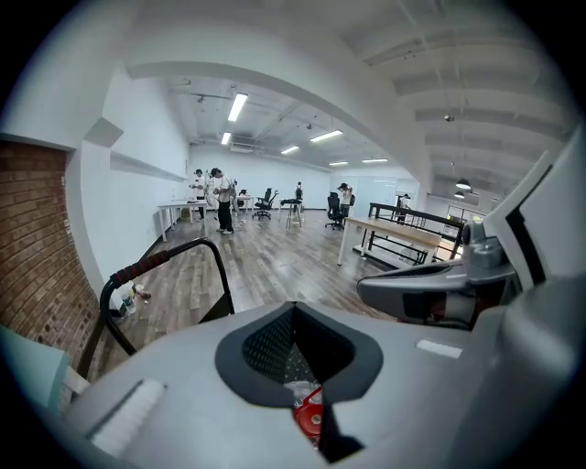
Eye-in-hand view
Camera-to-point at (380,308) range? 0.10 m
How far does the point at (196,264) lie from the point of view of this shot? 1.69 m
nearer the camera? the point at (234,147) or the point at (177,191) the point at (177,191)
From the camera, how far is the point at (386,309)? 0.09 m
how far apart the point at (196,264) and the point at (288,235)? 2.05 m
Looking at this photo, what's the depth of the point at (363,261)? 2.18 m
